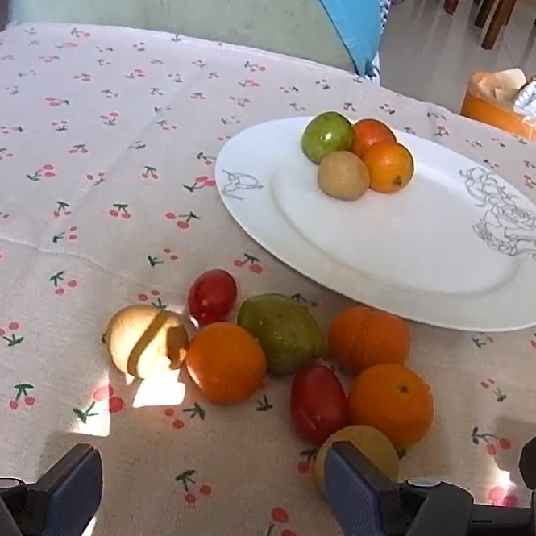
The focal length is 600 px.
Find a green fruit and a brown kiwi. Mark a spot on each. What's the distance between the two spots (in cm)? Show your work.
Green fruit: pixel (328, 137), depth ~ 33.6 cm
Brown kiwi: pixel (344, 175), depth ~ 31.9 cm
Gap in the image plane ~ 2.7 cm
Depth gap = 33.6 - 31.9 = 1.7 cm
Total distance = sqrt(gap in the image plane**2 + depth gap**2) = sqrt(2.7**2 + 1.7**2) = 3.2 cm
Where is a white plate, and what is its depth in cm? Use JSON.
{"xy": [384, 254], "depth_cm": 29.8}
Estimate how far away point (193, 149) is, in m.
0.35
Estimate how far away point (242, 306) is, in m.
0.24
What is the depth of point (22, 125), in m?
0.35
